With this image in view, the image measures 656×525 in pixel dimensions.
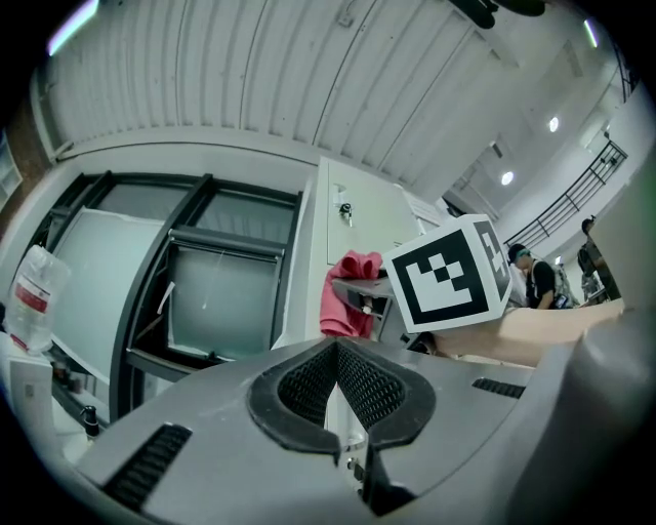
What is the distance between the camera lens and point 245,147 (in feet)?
3.568

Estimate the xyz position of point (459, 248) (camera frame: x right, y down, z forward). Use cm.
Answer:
(7.3, -0.7, 7.4)

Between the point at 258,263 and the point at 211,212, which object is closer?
the point at 258,263

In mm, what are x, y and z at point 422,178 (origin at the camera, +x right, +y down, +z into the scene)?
(1024, -926, 1497)

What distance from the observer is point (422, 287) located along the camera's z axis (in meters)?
0.092

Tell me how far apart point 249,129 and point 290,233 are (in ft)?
3.708

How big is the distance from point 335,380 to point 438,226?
2.143 feet

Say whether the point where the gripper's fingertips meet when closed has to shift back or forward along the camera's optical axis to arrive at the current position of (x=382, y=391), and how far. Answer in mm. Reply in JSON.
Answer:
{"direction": "back", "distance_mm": 47}

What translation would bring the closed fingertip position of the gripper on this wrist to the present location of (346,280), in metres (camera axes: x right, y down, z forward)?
(0.011, -0.028, 0.088)

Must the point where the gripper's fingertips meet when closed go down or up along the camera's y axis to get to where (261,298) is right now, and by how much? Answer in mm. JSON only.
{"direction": "down", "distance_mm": 217}

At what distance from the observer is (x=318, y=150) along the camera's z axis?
4.326ft

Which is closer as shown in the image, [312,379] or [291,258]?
[312,379]

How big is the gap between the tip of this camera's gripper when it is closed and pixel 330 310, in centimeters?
9.1

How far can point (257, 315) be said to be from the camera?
3.247 feet

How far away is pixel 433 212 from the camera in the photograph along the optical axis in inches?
23.45

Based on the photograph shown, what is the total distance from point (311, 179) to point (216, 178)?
38.81 inches

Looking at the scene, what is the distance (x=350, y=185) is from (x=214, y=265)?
41.94 inches

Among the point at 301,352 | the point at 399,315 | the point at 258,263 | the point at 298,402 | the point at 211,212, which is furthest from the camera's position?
the point at 211,212

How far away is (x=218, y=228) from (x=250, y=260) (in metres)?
0.529

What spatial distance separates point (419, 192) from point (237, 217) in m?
1.925

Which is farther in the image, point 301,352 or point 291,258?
point 291,258

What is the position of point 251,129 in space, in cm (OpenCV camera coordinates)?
(-76.8, -125.1, 112.4)

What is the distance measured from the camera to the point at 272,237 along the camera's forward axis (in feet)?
4.399

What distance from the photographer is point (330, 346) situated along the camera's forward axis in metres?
0.097

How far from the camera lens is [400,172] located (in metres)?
1.540

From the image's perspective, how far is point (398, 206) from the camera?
19.44 inches

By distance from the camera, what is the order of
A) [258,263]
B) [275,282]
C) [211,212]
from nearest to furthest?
[275,282]
[258,263]
[211,212]
